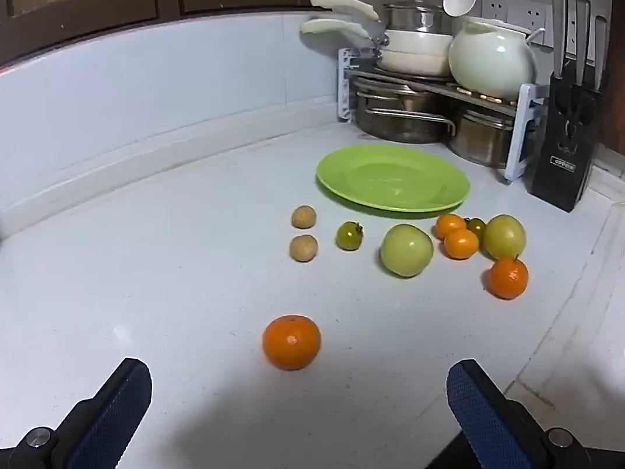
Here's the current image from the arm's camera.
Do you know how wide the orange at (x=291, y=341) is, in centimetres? 4
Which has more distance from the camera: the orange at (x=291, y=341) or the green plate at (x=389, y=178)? green plate
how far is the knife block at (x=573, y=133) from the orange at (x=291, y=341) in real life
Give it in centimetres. 50
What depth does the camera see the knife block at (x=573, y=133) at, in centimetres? 39
